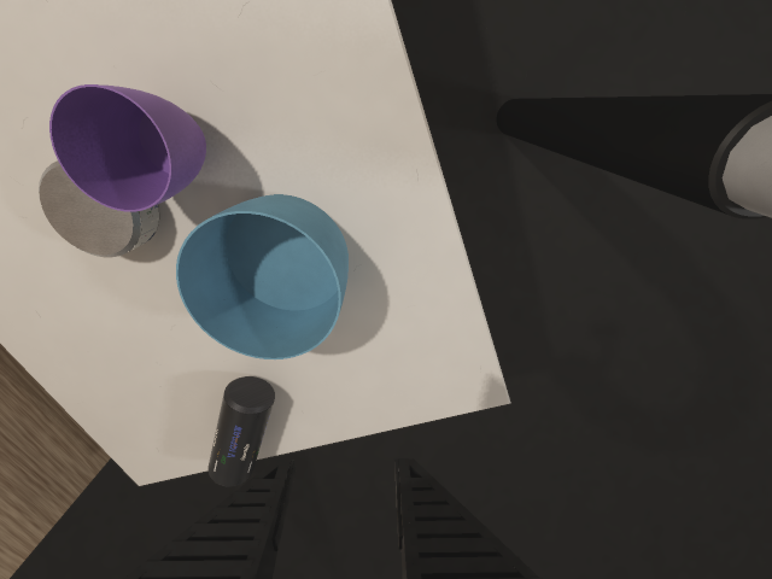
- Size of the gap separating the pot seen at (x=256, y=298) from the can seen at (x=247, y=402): 91 mm
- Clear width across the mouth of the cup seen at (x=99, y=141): 77 mm
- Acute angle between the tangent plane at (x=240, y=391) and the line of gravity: 0°
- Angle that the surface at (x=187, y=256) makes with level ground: 89°
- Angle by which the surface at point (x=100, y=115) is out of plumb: 9°
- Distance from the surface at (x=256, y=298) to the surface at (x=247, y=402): 110 mm
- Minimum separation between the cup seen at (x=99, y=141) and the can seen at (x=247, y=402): 205 mm
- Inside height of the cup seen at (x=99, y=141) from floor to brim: 70 mm
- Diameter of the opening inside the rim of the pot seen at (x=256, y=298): 126 mm
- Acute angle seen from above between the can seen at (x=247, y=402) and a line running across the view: 70°
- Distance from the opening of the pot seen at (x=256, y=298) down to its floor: 73 mm
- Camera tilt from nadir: 27°
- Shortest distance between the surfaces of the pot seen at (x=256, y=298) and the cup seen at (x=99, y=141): 28 mm
